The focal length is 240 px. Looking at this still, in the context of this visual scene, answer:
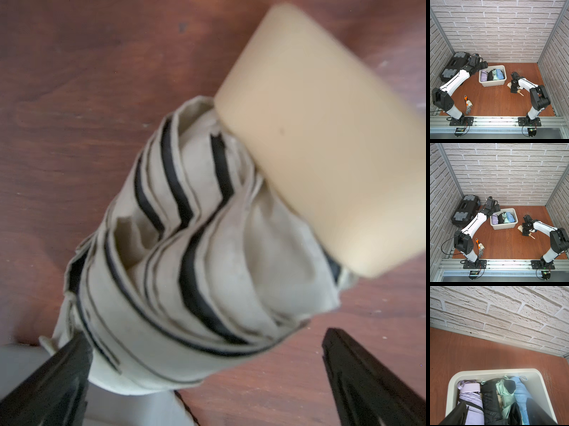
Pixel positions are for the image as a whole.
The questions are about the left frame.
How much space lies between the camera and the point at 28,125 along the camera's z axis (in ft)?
0.287

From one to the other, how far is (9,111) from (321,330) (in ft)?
0.535

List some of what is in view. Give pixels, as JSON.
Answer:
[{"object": "beige umbrella", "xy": [196, 276]}]

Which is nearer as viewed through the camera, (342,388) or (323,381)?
(342,388)

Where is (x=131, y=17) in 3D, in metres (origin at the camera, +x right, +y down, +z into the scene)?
(-0.022, -0.049, 0.063)

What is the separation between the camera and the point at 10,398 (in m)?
0.065

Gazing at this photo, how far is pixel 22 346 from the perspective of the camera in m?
0.213

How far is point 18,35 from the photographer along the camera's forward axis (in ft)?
0.233

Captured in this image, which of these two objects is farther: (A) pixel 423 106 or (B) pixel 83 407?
(B) pixel 83 407

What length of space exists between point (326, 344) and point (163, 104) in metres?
0.104

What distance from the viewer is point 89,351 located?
0.091 metres

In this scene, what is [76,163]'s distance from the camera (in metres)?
0.093

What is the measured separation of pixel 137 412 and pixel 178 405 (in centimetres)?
5.6

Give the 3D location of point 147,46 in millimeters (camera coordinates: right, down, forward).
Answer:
(-18, -43, 67)

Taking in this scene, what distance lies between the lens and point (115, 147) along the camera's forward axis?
86mm

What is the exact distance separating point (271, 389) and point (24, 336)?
20.6cm

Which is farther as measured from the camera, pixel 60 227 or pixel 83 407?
pixel 60 227

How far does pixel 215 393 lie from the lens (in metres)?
0.197
